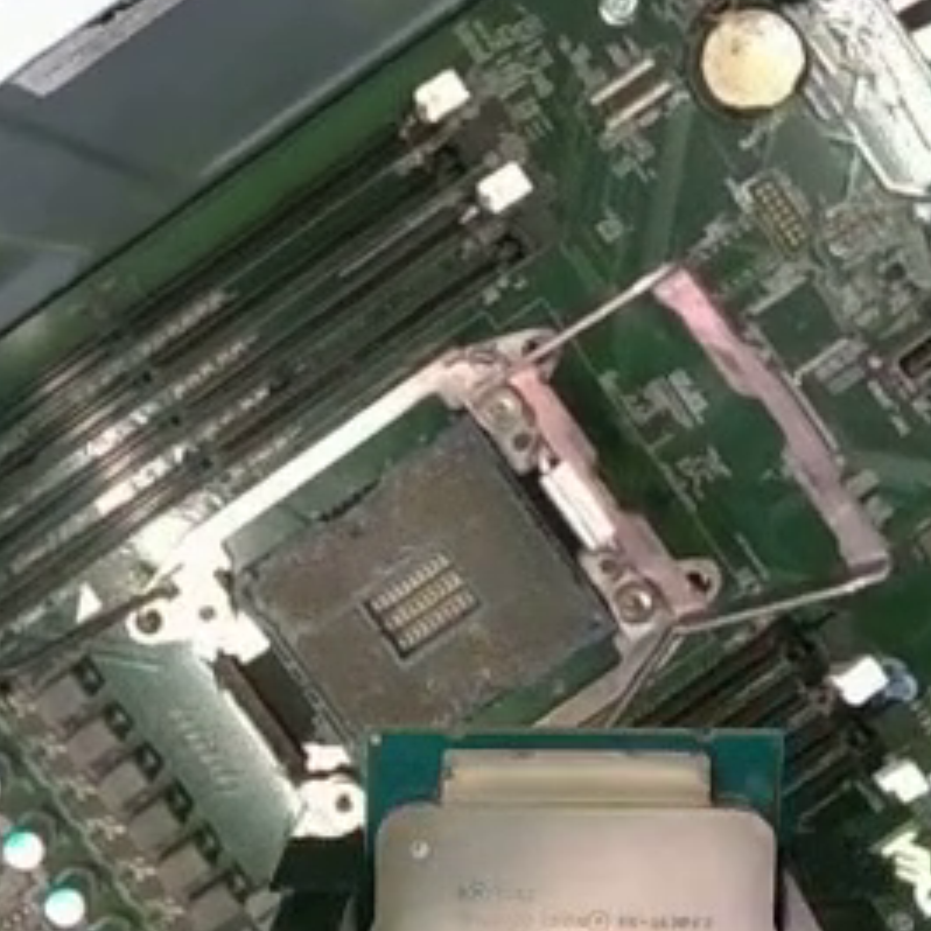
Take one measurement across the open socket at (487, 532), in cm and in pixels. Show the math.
Actual size ≈ 6.6 cm
Opposite edges: (423, 370), (545, 676)
Size in the image = √((545 − 423)² + (676 − 370)²) = 329 px
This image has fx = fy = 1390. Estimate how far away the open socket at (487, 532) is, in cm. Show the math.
Depth = focal length × actual size ÷ size in the image = 1390 × 6.6 ÷ 329 = 27.9 cm
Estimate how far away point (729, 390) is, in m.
0.281
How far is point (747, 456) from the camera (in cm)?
28.0
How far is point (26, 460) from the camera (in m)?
0.276
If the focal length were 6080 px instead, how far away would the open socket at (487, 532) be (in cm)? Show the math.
Depth = focal length × actual size ÷ size in the image = 6080 × 6.6 ÷ 329 = 122.0 cm
